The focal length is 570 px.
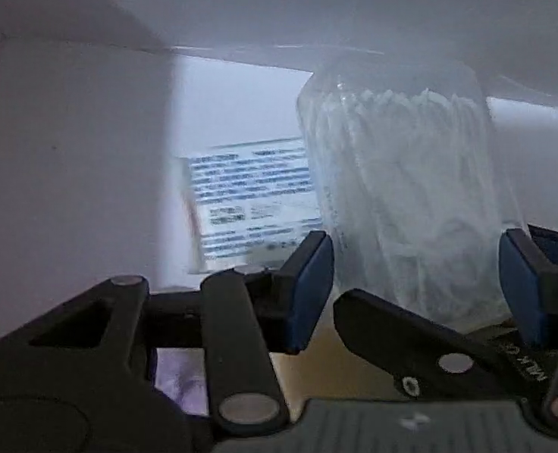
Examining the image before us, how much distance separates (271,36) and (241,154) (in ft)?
0.136

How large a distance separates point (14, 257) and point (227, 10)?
11.0 cm

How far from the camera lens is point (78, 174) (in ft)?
0.628

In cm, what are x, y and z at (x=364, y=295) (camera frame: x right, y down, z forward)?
(2.1, 1.8, 14.4)

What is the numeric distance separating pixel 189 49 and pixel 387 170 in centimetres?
8.9

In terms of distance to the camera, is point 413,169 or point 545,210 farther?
point 545,210

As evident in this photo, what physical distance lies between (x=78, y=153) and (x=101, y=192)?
0.63 inches

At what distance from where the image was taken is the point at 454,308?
15.6 cm

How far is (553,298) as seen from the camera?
0.334 feet

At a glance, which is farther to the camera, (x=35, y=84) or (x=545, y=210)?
(x=545, y=210)

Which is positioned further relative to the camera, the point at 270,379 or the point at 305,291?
the point at 305,291

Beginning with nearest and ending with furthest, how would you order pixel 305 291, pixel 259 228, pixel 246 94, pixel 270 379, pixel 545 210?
pixel 270 379 < pixel 305 291 < pixel 259 228 < pixel 246 94 < pixel 545 210

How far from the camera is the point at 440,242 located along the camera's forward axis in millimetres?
157

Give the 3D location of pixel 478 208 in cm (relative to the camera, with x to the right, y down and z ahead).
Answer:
(5.9, -0.5, 16.1)

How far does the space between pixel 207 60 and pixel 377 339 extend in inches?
4.86

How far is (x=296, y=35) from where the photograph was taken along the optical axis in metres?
0.182

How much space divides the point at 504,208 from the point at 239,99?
0.341 feet

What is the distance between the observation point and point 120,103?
0.646ft

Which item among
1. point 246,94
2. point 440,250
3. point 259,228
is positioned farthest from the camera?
point 246,94

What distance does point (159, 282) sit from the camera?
19.5cm

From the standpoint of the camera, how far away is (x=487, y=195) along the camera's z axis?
0.534 ft

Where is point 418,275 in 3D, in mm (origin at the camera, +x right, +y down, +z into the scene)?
(38, 14, 155)

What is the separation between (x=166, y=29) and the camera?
180 mm
